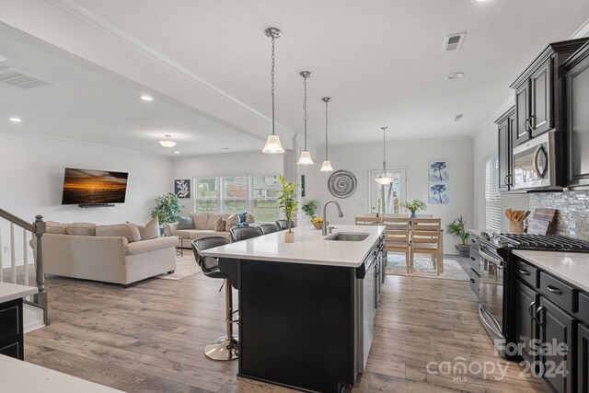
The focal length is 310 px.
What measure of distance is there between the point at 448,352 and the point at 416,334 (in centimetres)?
37

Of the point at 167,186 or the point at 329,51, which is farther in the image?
the point at 167,186

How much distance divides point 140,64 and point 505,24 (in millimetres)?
3081

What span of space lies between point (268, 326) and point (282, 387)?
0.41m

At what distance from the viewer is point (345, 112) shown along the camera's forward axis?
500cm

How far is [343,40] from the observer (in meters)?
2.72

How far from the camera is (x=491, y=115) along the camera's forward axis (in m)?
5.13

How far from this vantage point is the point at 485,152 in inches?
229

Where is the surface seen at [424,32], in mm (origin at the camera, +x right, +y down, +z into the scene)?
(1098, -1381, 2605)

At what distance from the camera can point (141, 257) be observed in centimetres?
473

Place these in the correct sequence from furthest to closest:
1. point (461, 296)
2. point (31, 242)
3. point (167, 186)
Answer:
1. point (167, 186)
2. point (31, 242)
3. point (461, 296)

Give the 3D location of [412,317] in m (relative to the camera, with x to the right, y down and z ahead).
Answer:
(1.28, 1.32, 3.35)

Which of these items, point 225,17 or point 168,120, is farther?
point 168,120

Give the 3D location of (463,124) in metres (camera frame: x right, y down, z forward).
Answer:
(3.20, -1.36, 5.86)

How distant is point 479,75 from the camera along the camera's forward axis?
11.6 ft

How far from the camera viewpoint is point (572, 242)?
2502 mm

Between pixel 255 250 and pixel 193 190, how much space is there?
8.21 metres

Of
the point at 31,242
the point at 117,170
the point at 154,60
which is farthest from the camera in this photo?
the point at 117,170

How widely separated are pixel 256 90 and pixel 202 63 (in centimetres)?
93

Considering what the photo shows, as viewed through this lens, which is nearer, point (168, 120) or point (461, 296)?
point (461, 296)

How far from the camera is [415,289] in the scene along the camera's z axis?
4.37m

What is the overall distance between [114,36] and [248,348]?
2.65 m

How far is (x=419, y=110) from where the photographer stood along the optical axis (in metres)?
4.95
